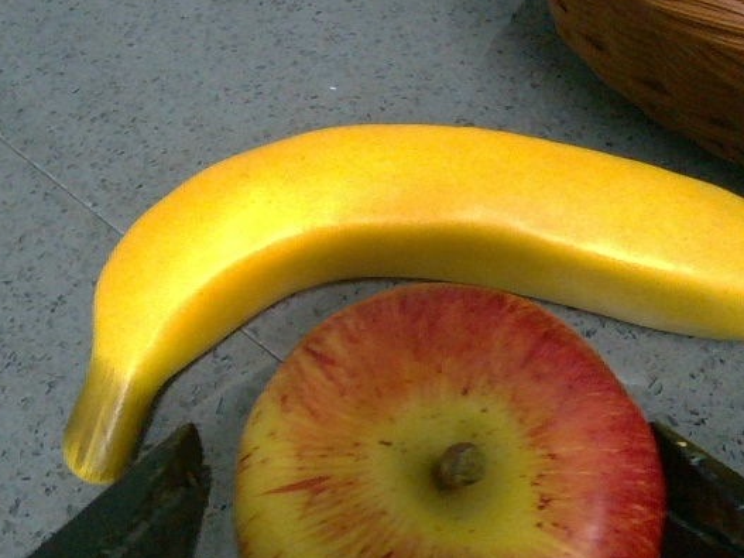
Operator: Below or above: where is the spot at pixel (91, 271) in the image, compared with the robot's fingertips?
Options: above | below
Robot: above
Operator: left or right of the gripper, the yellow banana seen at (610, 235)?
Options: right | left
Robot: right
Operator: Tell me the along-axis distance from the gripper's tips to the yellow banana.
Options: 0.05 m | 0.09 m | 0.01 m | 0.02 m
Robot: 0.05 m
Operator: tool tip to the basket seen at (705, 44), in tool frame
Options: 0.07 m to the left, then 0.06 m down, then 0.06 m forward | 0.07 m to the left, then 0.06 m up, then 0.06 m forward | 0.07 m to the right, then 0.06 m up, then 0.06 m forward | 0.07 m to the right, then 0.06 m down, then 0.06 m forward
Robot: 0.07 m to the right, then 0.06 m up, then 0.06 m forward
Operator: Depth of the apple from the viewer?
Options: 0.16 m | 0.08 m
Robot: 0.08 m
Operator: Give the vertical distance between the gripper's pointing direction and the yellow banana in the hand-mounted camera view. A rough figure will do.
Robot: 0.02 m up
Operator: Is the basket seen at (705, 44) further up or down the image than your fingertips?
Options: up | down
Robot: up
